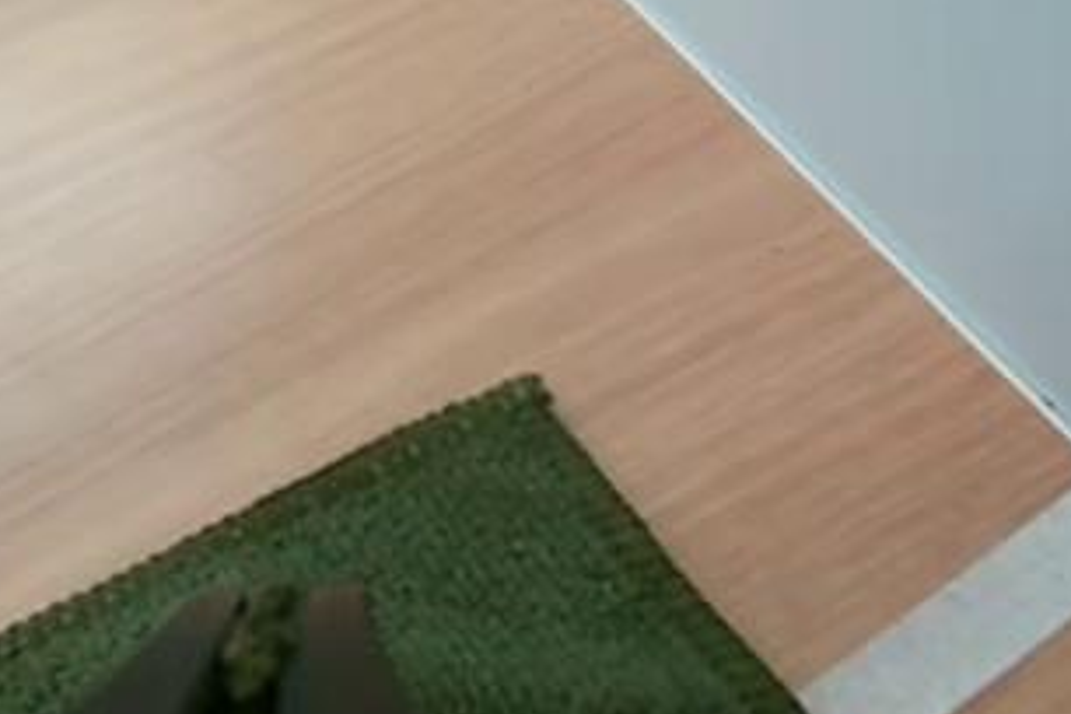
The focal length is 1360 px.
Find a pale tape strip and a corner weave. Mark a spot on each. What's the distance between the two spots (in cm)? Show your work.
Pale tape strip: at (985, 628), depth: about 16.4 cm
Corner weave: at (523, 586), depth: about 16.9 cm
Difference across the image: about 5.6 cm
Depth difference = 16.9 - 16.4 = 0.5 cm
Straight-line distance = sqrt(difference across the image^2 + depth difference^2) = sqrt(5.6^2 + 0.5^2) = 5.6 cm
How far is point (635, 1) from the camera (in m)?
0.224
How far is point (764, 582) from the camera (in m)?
0.170
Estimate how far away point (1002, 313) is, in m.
0.178
